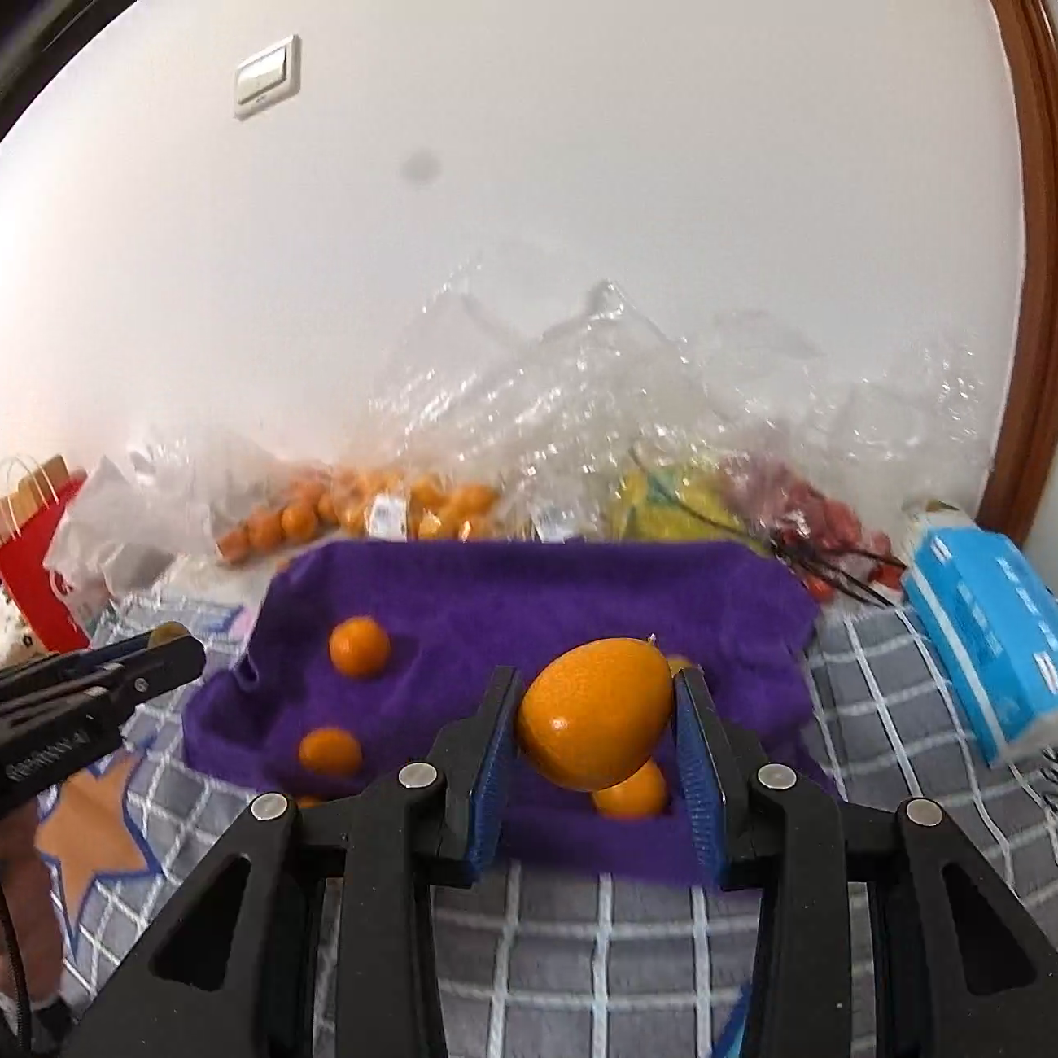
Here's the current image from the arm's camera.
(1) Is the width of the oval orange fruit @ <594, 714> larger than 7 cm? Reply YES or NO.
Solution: NO
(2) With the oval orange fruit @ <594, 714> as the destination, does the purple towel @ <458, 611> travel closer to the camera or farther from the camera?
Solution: Closer
